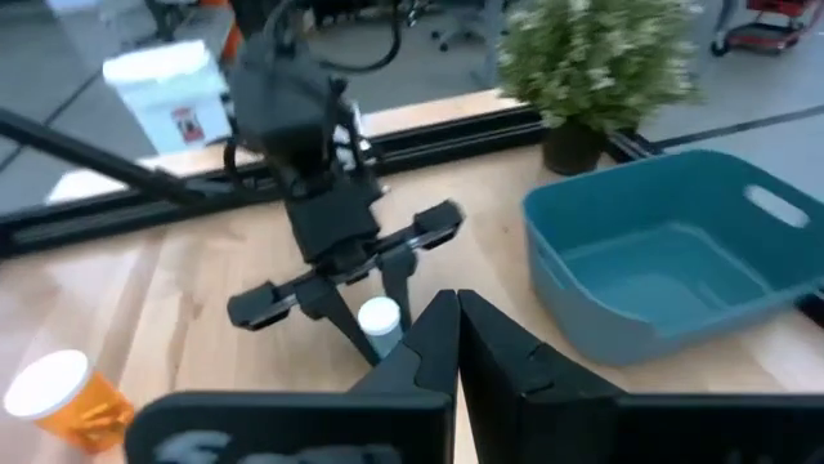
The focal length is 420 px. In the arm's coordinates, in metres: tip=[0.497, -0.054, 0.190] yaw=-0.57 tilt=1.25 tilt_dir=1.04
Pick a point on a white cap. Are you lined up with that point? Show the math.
White cap: pixel (53, 379)
Where the gripper would land, going straight down: below the image
Error right in the image ~ -0.255 m
Error up in the image ~ 0.072 m
Image right, in the arm's axes = (cos(yaw), sin(yaw)) = (cos(-0.57), sin(-0.57)) = (0.842, -0.540)
Image up, in the arm's axes = (-sin(yaw), cos(yaw)) = (0.540, 0.842)
Move = error right * image right + error up * image up = -0.255 * (0.842, -0.540) + 0.072 * (0.540, 0.842) = (-0.176, 0.198) m
Target = tip + move = (0.497, -0.054) + (-0.176, 0.198) = (0.321, 0.144) m
Distance to move = sqrt((-0.176)**2 + 0.198**2) = 0.265 m
Lined up (within 0.02 m)? 0.265 >= 0.02, so no
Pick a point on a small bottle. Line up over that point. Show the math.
Small bottle: pixel (379, 315)
Where the gripper would land, going straight down: below the image
Error right in the image ~ -0.044 m
Error up in the image ~ 0.094 m
Image right, in the arm's axes = (cos(yaw), sin(yaw)) = (cos(-0.57), sin(-0.57)) = (0.842, -0.540)
Image up, in the arm's axes = (-sin(yaw), cos(yaw)) = (0.540, 0.842)
Move = error right * image right + error up * image up = -0.044 * (0.842, -0.540) + 0.094 * (0.540, 0.842) = (0.014, 0.103) m
Target = tip + move = (0.497, -0.054) + (0.014, 0.103) = (0.511, 0.049) m
Distance to move = sqrt(0.014**2 + 0.103**2) = 0.104 m
Lined up before the move (within 0.02 m)? 0.104 >= 0.02, so no
